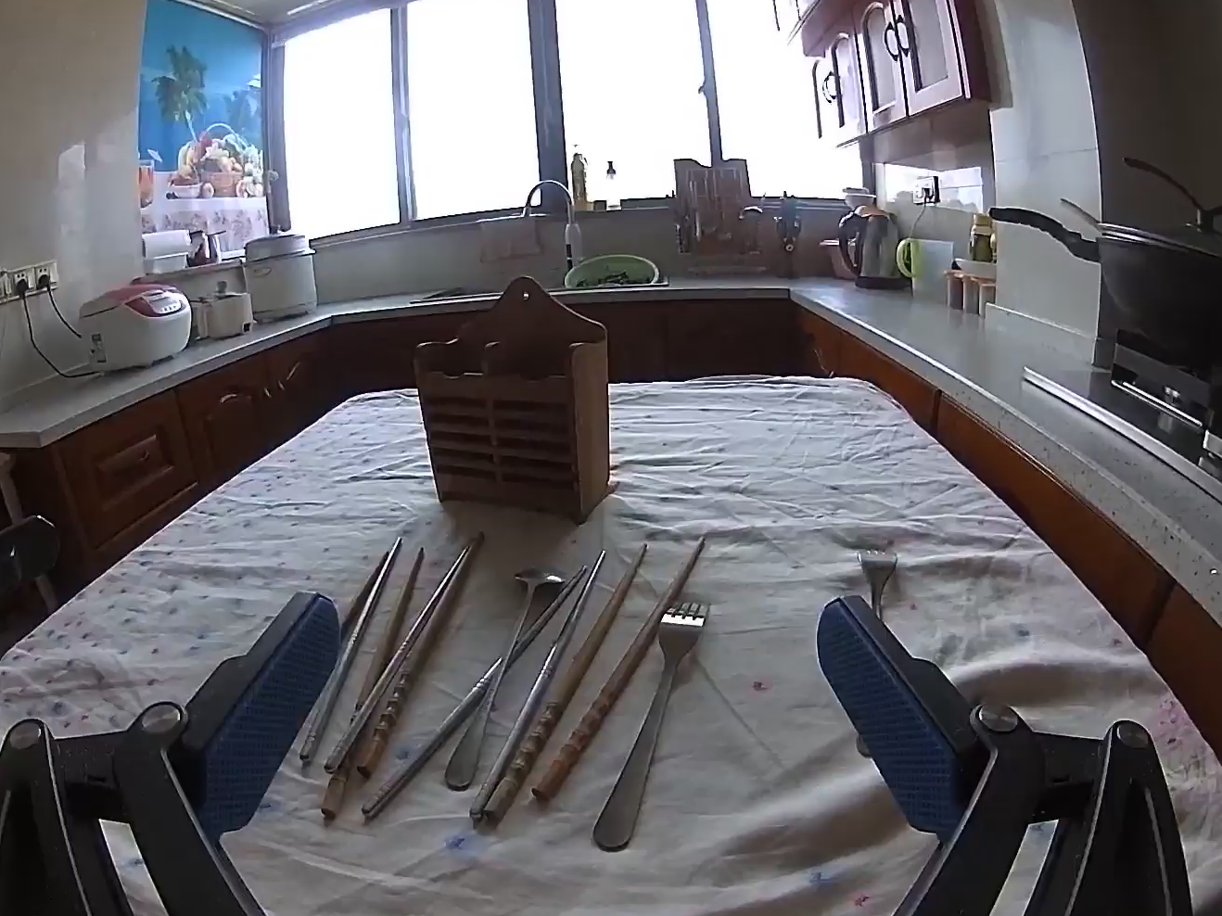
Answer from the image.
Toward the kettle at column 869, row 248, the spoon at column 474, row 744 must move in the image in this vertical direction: up.
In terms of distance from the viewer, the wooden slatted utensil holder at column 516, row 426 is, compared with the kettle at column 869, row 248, closer.
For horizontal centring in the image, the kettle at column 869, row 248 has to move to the left.
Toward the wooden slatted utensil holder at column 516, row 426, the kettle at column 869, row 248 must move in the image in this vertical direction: down.
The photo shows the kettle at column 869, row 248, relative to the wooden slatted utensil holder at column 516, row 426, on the right.
